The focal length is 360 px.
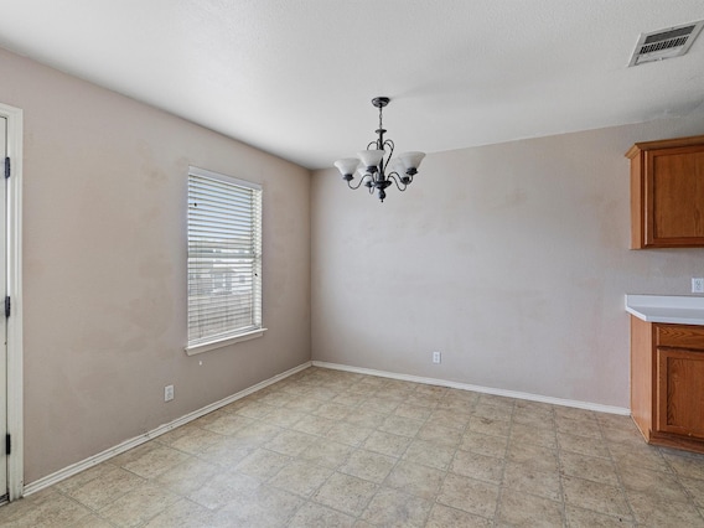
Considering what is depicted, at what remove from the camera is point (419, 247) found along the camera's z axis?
4109mm

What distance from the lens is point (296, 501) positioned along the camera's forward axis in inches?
81.9

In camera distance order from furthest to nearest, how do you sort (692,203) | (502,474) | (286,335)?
(286,335), (692,203), (502,474)

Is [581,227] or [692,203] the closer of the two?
[692,203]

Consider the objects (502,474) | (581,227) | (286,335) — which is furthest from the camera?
(286,335)

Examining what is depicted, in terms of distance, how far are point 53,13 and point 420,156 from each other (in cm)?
208

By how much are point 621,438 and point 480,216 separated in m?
2.22

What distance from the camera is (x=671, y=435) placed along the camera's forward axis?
2643 mm

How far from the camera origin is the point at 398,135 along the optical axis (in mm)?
3469

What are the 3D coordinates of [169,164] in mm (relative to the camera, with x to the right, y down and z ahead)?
(-1493, -816, 2928)

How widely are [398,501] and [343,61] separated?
8.57ft

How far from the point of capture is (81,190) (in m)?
2.35

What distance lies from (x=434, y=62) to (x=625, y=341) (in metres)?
2.93

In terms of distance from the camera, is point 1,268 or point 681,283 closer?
point 1,268

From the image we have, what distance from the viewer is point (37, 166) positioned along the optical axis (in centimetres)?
215

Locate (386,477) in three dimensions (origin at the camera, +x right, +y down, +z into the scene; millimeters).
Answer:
(217, 1368, 2318)

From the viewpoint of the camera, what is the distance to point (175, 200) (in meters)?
2.98

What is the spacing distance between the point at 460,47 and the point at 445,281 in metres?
2.44

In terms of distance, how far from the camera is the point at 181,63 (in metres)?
2.20

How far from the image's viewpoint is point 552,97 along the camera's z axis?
2679mm

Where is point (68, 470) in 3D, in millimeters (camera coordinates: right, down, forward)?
(-1805, 1314, 2278)

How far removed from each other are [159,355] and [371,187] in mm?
2127
